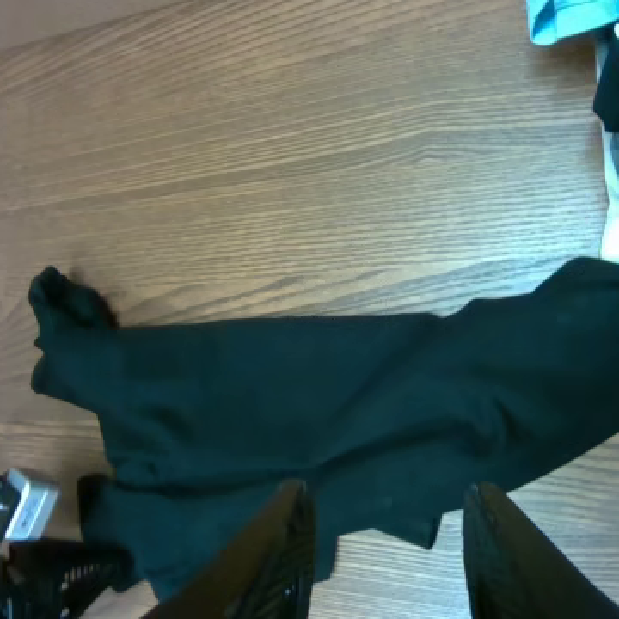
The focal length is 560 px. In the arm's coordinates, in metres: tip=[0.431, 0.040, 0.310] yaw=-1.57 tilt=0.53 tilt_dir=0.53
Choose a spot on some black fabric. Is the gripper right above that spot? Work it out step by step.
Black fabric: pixel (404, 406)
Where the gripper would land: (513, 368)
Gap right in the image ≈ -0.077 m
Gap up in the image ≈ -0.030 m
Image right, in the arm's axes = (cos(yaw), sin(yaw)) = (cos(-1.57), sin(-1.57)) = (0.001, -1.000)
Image up, in the arm's axes = (-sin(yaw), cos(yaw)) = (1.000, 0.001)
Move = gap right × image right + gap up × image up = -0.077 × (0.001, -1.000) + (-0.030) × (1.000, 0.001) = (-0.030, 0.077) m
Goal = tip + move = (0.431, 0.040) + (-0.030, 0.077) = (0.401, 0.117) m
Distance to move = √((-0.030)² + 0.077²) = 0.083 m
Lined up (within 0.02 m)? 0.083 ≥ 0.02, so no
